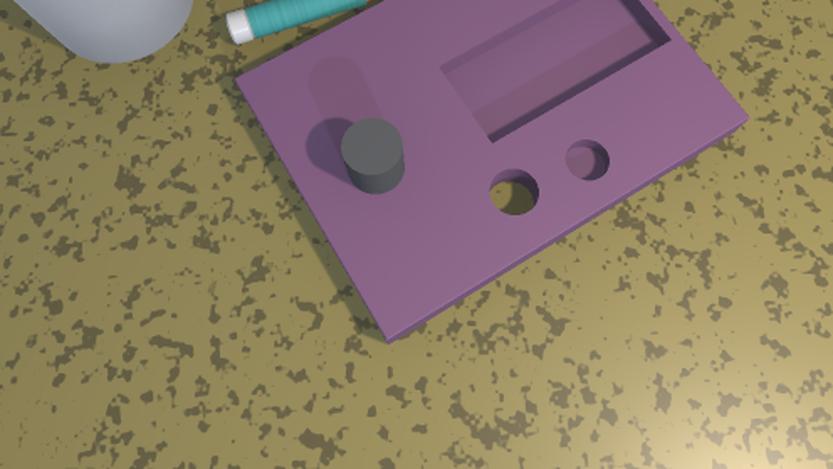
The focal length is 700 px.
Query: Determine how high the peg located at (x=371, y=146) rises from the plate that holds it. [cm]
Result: 2
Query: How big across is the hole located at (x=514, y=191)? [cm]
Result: 2
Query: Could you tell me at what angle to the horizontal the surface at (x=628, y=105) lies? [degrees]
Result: 0
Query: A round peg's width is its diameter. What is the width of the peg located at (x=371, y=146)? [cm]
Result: 2
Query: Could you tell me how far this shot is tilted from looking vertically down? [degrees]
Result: 15
